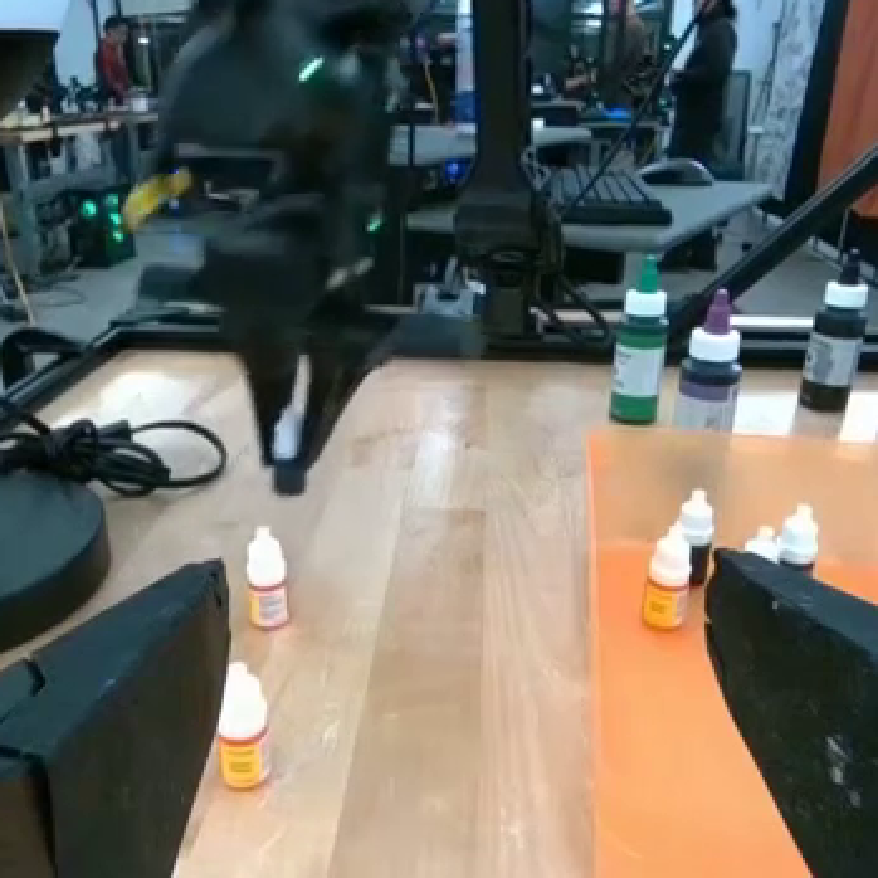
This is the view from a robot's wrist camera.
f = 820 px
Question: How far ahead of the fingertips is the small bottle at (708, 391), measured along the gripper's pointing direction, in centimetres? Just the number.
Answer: 38

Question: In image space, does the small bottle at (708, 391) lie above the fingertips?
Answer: yes

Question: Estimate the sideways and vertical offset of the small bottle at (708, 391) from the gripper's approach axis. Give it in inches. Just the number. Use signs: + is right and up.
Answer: [+7, -4]

